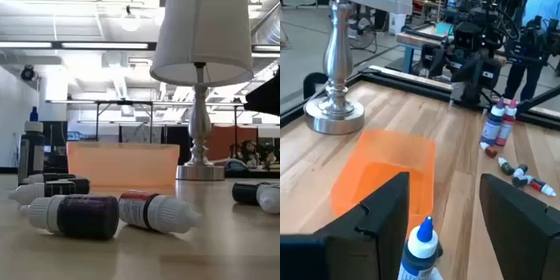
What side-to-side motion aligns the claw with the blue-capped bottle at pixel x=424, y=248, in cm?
Left: 1.3cm.
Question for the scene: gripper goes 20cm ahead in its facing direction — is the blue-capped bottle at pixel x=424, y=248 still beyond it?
Nope.
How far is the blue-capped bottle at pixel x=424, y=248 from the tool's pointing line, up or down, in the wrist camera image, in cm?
Down: 12.2cm.
